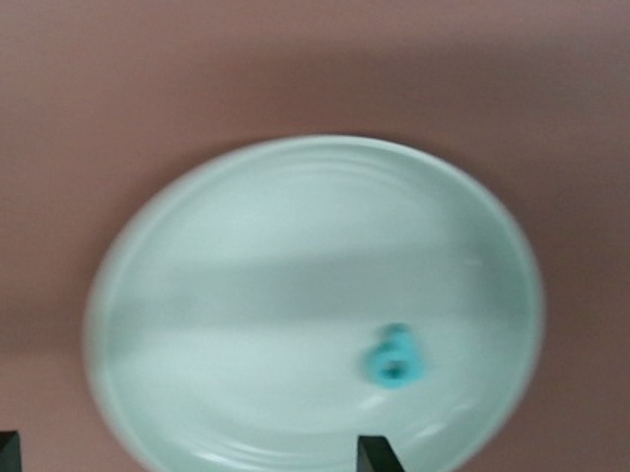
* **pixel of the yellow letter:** Not found.
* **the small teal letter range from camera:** 28.1 centimeters.
